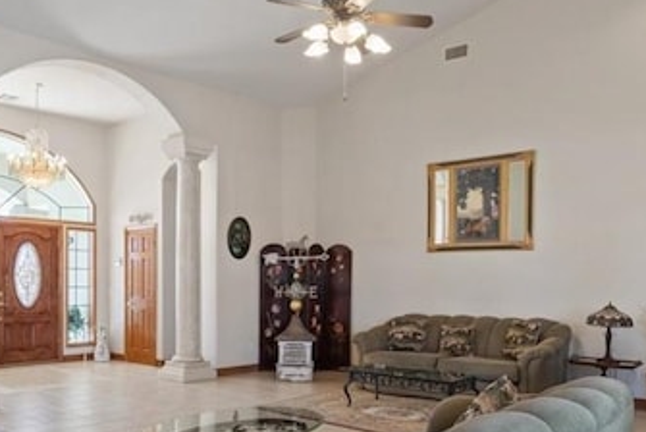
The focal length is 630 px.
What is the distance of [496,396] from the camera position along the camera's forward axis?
2663 mm

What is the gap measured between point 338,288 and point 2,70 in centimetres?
493

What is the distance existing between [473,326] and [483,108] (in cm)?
265

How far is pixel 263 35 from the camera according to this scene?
7560mm

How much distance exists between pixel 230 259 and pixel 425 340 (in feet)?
9.55

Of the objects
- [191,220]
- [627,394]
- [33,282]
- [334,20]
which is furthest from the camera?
[33,282]

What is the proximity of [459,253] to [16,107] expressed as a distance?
271 inches

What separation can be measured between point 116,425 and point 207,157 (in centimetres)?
414

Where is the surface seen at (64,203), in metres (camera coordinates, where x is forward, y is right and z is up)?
(10.39, -4.23, 0.18)

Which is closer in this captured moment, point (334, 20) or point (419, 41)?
point (334, 20)

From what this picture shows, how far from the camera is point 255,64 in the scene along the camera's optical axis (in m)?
8.17

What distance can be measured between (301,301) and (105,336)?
3.75 metres

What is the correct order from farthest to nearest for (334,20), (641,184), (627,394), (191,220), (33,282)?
(33,282)
(191,220)
(641,184)
(334,20)
(627,394)

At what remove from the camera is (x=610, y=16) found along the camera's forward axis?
7.12 metres

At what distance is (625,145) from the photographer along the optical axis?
22.5ft

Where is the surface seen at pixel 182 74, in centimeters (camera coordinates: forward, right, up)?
(815, -176, 173)

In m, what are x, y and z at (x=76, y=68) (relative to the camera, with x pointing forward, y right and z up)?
(7.41, -2.81, 1.65)

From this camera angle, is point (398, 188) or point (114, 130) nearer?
point (398, 188)

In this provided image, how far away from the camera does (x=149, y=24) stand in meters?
6.92

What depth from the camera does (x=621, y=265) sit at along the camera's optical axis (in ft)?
22.2

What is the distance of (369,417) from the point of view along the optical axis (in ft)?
19.0

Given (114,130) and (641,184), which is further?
(114,130)

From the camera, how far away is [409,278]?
837cm
